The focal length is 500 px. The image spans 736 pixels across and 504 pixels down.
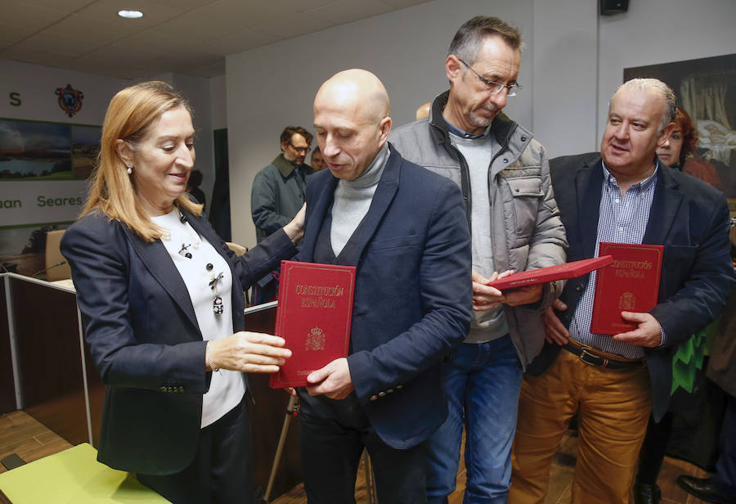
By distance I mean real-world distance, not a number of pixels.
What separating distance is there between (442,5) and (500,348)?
152 inches

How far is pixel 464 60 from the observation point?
1469 mm

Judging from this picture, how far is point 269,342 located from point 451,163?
2.51ft

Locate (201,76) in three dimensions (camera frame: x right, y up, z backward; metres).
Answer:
(-2.52, 2.66, -7.66)

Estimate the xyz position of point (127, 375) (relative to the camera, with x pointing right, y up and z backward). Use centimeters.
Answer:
(-53, -27, -110)

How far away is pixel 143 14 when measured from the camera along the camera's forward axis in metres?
4.76

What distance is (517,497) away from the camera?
1858mm

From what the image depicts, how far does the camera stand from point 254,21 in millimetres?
5090

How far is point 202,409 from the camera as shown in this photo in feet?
4.25

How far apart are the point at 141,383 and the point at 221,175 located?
6.23 m

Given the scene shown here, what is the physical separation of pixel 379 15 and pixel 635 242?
4061 mm

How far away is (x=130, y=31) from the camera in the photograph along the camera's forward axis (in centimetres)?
536

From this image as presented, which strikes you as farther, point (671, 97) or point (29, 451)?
point (29, 451)

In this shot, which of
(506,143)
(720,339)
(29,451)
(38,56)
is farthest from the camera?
(38,56)

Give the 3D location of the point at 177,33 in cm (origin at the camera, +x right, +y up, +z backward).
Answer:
(-204, 235, -542)

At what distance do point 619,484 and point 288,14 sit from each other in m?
4.71

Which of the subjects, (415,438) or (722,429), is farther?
(722,429)

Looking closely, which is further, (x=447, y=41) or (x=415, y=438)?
(x=447, y=41)

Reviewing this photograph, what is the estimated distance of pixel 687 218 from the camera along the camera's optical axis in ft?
5.43

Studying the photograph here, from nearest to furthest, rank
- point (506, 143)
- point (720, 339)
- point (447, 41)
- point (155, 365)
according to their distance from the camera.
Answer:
1. point (155, 365)
2. point (506, 143)
3. point (720, 339)
4. point (447, 41)

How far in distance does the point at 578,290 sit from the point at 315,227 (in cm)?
99

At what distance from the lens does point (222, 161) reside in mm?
7426

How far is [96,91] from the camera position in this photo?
25.3ft
